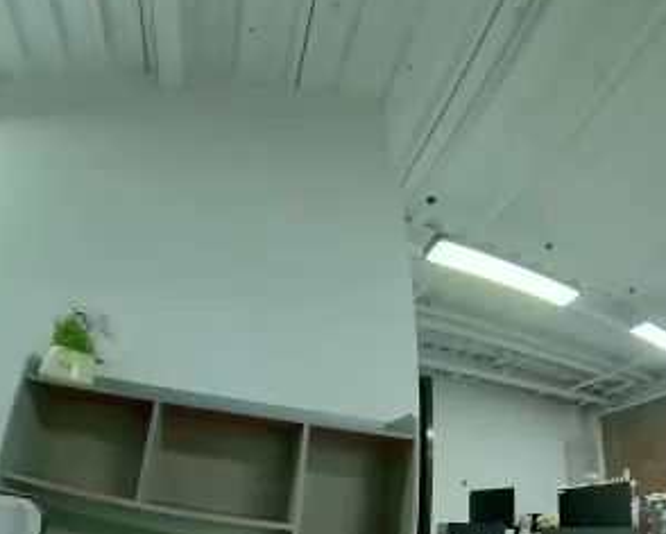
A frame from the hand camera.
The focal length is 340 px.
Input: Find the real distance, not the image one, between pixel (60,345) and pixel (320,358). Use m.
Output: I get 0.653 metres.
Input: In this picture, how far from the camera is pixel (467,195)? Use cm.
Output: About 248.0 centimetres from the camera.
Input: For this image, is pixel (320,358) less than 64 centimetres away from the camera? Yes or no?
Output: no
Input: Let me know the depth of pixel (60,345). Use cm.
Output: The depth is 57.0 centimetres.
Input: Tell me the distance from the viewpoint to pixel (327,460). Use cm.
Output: Estimated at 73.5 centimetres.
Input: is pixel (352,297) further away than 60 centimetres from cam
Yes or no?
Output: yes
